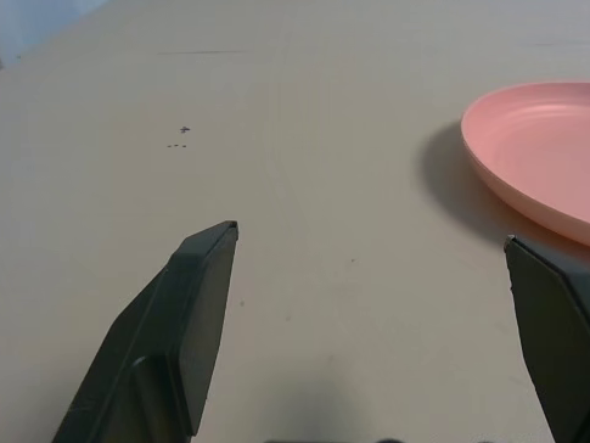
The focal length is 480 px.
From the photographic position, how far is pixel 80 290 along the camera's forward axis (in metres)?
0.229

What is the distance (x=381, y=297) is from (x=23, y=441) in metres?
0.141

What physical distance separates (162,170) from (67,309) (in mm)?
113

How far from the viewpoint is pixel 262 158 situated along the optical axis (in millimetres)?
311

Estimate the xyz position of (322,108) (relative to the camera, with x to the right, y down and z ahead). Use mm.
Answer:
(21, -84, 357)

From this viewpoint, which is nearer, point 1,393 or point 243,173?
point 1,393

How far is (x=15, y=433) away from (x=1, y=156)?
0.730 feet

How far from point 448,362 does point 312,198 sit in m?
0.126

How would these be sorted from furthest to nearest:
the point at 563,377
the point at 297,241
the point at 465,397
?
1. the point at 297,241
2. the point at 465,397
3. the point at 563,377

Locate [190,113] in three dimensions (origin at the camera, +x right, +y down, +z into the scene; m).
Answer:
(-0.077, -0.080, 0.362)

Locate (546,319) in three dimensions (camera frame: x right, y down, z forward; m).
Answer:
(0.054, 0.021, 0.099)

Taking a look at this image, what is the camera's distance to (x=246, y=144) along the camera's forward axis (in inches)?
12.84

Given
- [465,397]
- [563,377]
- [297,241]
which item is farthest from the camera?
[297,241]

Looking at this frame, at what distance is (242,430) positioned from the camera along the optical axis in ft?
0.544

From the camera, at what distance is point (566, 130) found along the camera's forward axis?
0.287 meters

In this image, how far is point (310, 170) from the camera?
0.966 ft

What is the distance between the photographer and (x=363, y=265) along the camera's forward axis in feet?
0.732

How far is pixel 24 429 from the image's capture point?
0.174 meters

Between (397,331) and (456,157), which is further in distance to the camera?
(456,157)

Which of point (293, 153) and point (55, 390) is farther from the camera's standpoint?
point (293, 153)

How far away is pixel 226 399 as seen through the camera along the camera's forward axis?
0.176m

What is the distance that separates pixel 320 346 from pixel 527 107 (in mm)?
221

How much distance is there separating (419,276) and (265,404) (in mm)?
88
